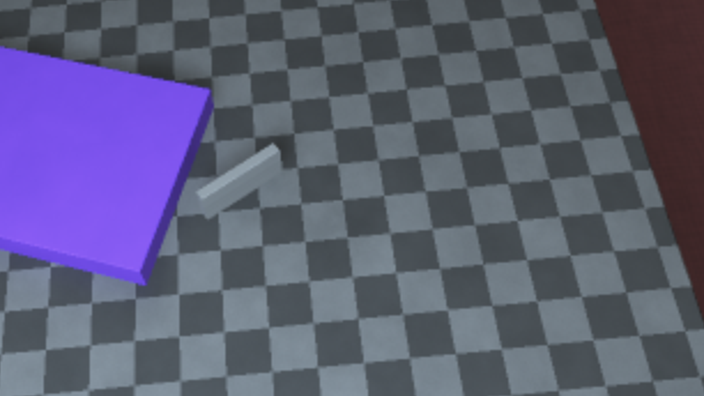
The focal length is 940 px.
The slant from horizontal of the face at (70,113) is 0 degrees.
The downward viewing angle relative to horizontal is 62 degrees.
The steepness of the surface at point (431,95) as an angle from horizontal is 0 degrees.
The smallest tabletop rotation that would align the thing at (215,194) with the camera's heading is 52 degrees.
